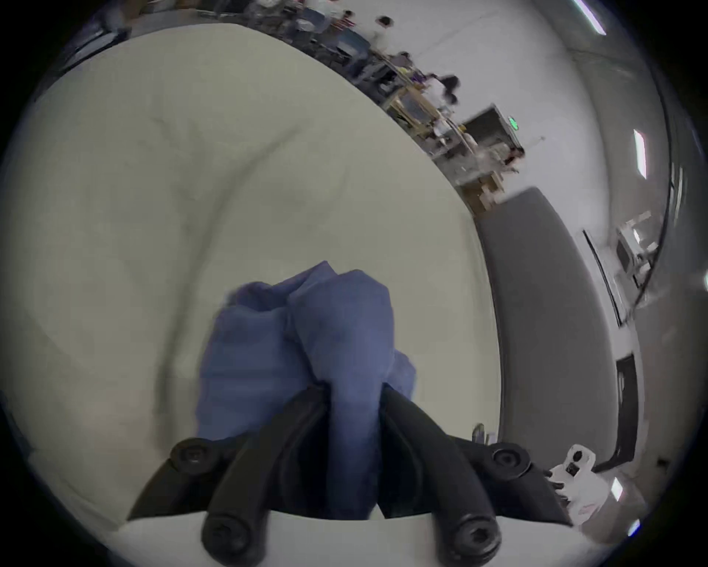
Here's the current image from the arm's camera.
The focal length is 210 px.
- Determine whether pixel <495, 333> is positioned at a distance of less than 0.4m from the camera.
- no
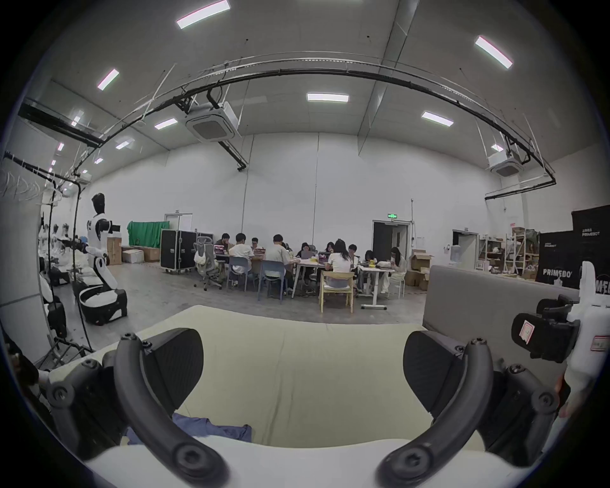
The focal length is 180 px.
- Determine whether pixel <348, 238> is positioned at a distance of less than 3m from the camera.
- no
